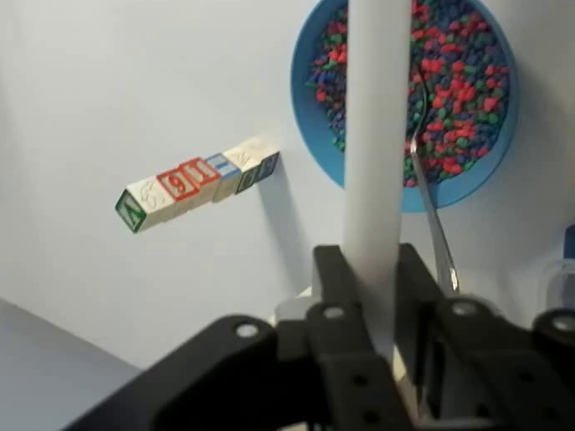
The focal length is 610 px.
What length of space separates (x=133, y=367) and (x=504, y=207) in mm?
682

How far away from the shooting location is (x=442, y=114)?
1.488 feet

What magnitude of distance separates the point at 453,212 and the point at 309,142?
0.441 feet

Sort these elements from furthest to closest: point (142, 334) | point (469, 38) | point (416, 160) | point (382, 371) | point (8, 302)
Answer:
point (8, 302)
point (142, 334)
point (416, 160)
point (469, 38)
point (382, 371)

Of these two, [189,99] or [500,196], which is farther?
[189,99]

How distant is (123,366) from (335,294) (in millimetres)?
909

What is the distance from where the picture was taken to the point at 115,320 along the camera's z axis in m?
0.936

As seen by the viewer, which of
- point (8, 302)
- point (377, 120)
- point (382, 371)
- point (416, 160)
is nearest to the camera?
point (382, 371)

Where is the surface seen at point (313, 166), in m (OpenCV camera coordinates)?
(0.024, -0.047, 0.593)

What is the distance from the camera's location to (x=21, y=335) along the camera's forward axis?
3.378 ft

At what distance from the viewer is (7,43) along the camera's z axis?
0.812 m

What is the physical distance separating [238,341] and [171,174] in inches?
16.35

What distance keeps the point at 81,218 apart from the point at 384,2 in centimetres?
80.6

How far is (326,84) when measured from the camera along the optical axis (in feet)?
1.612

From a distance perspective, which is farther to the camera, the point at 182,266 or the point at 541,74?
the point at 182,266

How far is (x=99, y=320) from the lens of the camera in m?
0.969

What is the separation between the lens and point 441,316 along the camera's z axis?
12.9cm

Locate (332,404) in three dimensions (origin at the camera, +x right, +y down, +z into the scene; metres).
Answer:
(0.007, 0.029, 0.094)

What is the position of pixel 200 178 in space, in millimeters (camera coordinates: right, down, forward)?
(-76, -32, 529)

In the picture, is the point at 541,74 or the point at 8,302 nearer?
the point at 541,74

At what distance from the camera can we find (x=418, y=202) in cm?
47.6

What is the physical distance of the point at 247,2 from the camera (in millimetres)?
562

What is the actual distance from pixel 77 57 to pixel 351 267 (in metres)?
0.676
